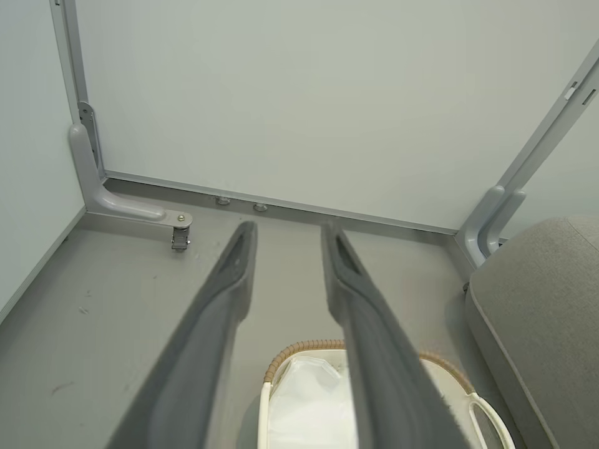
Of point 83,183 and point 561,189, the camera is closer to point 83,183.
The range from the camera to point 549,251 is 520 millimeters.
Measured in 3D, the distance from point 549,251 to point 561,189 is 429 millimeters.
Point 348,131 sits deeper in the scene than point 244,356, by 149 millimeters.
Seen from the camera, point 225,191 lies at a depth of 771 millimeters.
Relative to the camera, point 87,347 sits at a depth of 481 millimeters.
